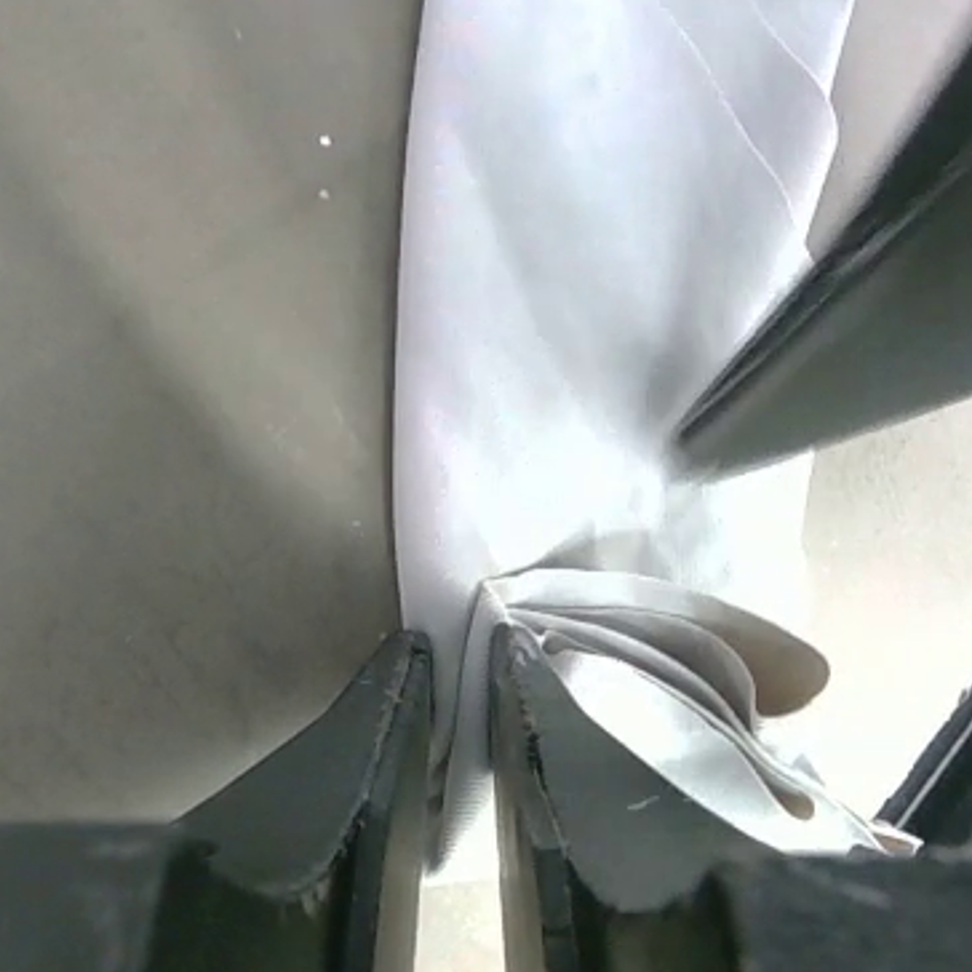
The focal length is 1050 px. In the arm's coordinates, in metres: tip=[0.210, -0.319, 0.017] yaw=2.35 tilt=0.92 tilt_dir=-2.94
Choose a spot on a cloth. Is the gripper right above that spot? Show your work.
Cloth: at (623, 142)
Where the gripper would land: (441, 648)
Offset right in the image ~ 0.029 m
Offset up in the image ~ 0.074 m
Image right, in the arm's axes = (cos(yaw), sin(yaw)) = (cos(2.35), sin(2.35)) = (-0.703, 0.711)
Image up, in the arm's axes = (-sin(yaw), cos(yaw)) = (-0.711, -0.703)
Move = offset right * image right + offset up * image up = 0.029 * (-0.703, 0.711) + 0.074 * (-0.711, -0.703) = (-0.073, -0.031) m
Target = tip + move = (0.210, -0.319) + (-0.073, -0.031) = (0.137, -0.350) m
Distance to move = sqrt((-0.073)**2 + (-0.031)**2) = 0.079 m
Lined up (within 0.02 m)? 0.079 >= 0.02, so no
